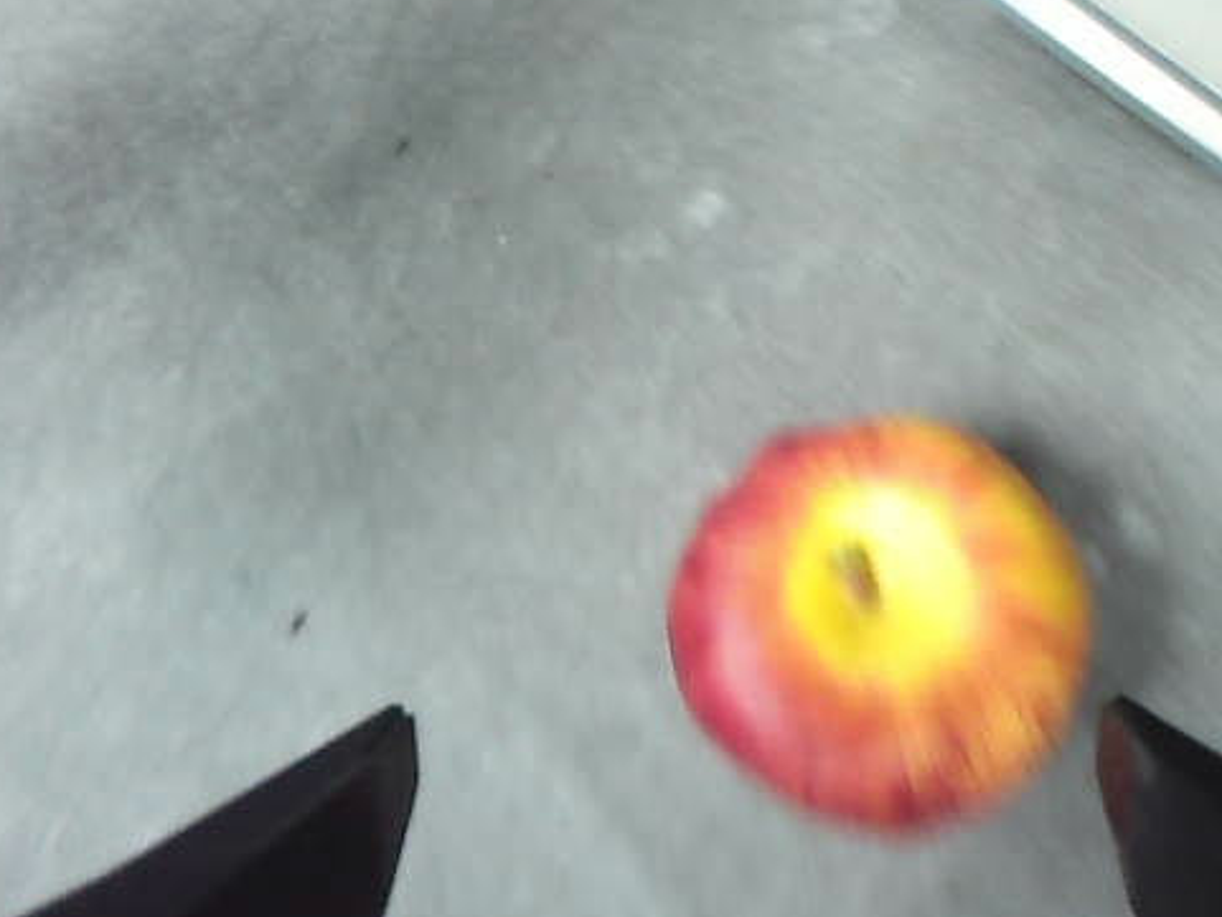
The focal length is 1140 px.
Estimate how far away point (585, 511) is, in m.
0.260
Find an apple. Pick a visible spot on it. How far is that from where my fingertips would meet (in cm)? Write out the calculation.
Where the fingertips would meet: at (766, 738), depth ≈ 12.3 cm
Apple: at (880, 608), depth ≈ 18.2 cm
Forward = object depth − fingertip depth = 18.2 − 12.3 = 5.9 cm
Right of the fingertips ≈ 1.9 cm
Down from the fingertips ≈ -0.7 cm
Total distance = √(forward² + right² + down²) = √(5.9² + 1.9² + (-0.7)²) = 6.2 cm
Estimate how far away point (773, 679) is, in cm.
18.2
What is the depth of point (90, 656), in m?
0.274
